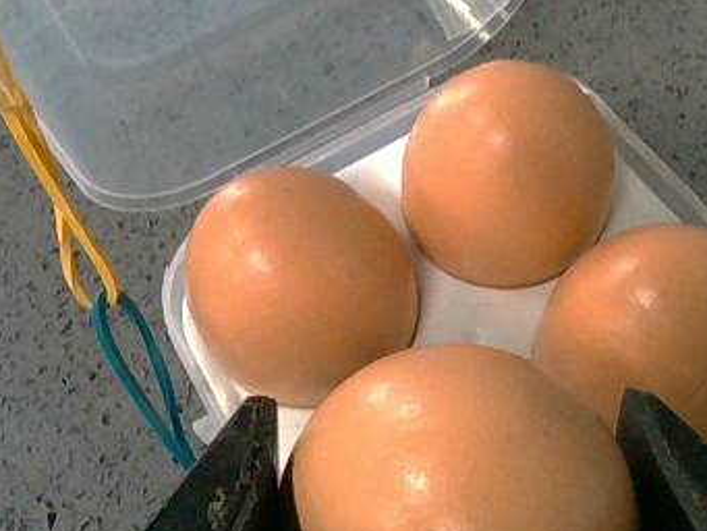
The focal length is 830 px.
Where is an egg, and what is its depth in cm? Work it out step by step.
Pixel: (303, 295)
Edges: (204, 339), (387, 218)
Apparent size = √((387 - 204)² + (339 - 218)²) = 219 px
Actual size ≈ 4.1 cm
Distance = focal length · actual size / apparent size = 830 · 4.1 / 219 = 15.5 cm
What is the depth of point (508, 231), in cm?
15.4
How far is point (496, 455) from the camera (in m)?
0.081
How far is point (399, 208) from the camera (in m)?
0.173
